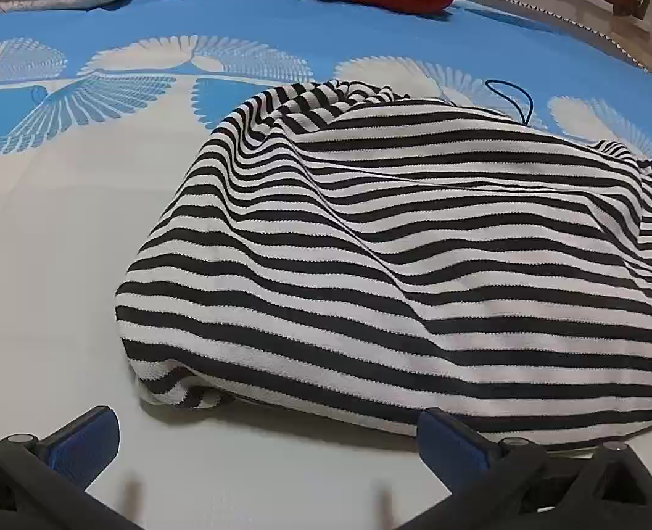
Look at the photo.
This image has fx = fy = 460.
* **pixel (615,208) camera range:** 27 cm.
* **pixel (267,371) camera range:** 19 cm.
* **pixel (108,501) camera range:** 17 cm.
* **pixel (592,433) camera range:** 21 cm.
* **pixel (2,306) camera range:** 22 cm.
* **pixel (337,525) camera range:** 18 cm.
